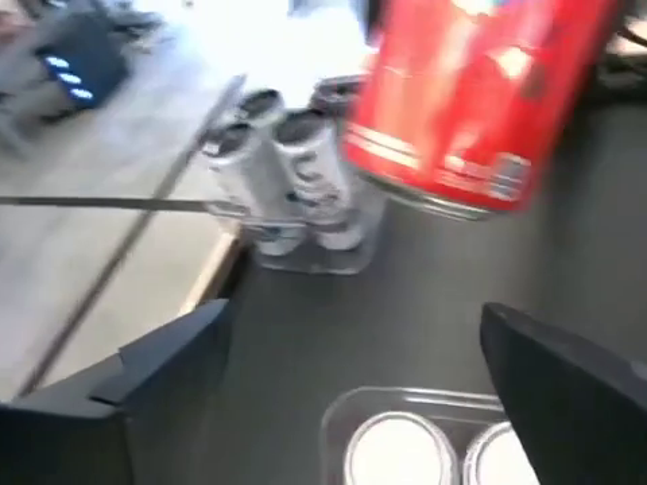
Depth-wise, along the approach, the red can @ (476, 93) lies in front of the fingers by 5.1 cm.
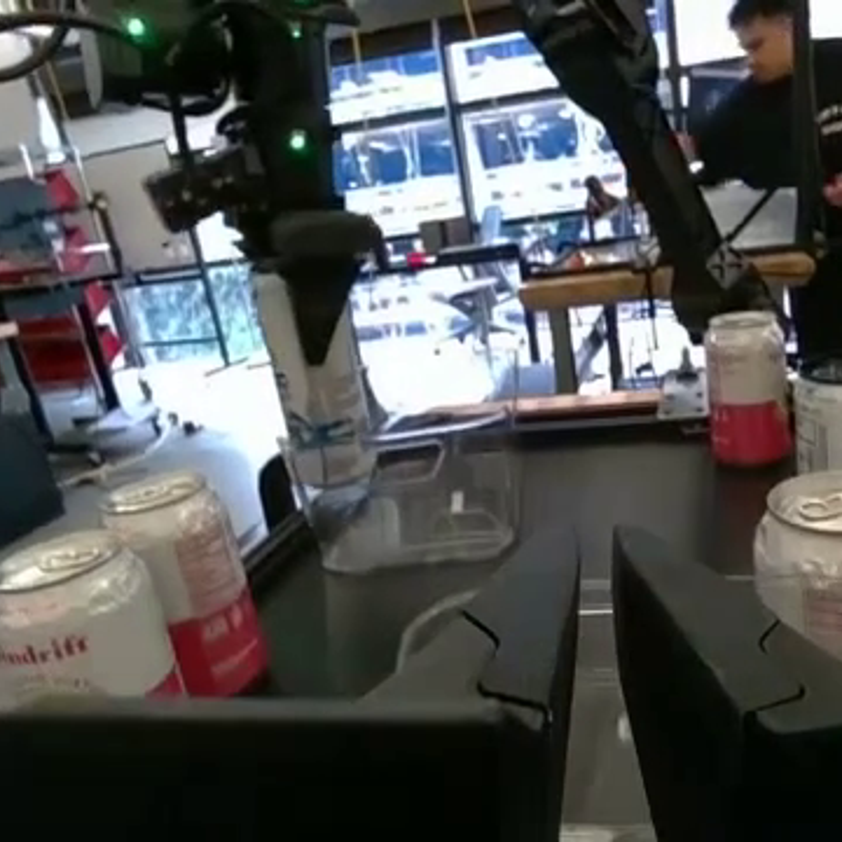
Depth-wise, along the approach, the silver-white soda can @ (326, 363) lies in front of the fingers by 39.7 cm.
